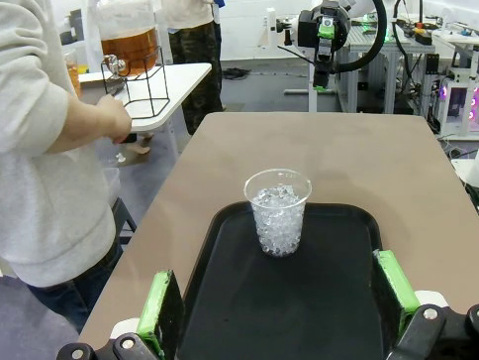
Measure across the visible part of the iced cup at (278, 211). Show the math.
Actual size ≈ 12.7 cm
Edges: (278, 169), (278, 256)
Size in pixels = 256 − 169 = 87 px
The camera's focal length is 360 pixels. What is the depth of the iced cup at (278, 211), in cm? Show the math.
Distance = focal length × actual size ÷ size in pixels = 360 × 12.7 ÷ 87 = 52.6 cm
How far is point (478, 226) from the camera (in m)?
0.550
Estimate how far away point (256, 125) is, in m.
0.890
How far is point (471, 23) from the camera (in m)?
1.991
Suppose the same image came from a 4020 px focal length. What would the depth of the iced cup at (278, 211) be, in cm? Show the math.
Distance = focal length × actual size ÷ size in pixels = 4020 × 12.7 ÷ 87 = 586.8 cm
